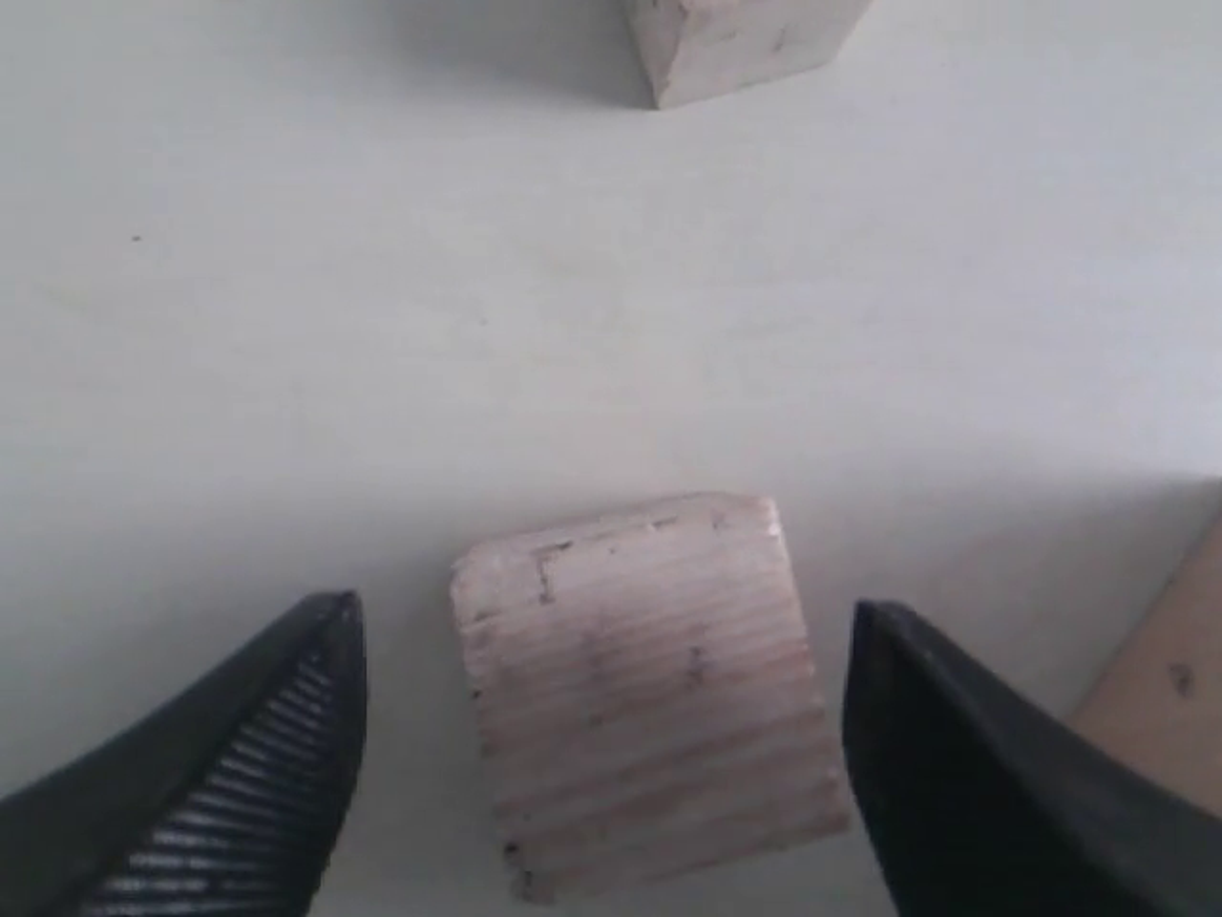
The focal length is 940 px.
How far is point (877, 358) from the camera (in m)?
0.193
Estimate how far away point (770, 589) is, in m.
0.140
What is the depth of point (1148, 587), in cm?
19.4
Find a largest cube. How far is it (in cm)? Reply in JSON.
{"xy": [743, 39], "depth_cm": 17.1}
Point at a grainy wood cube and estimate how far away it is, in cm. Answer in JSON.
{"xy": [652, 688], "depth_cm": 13.7}
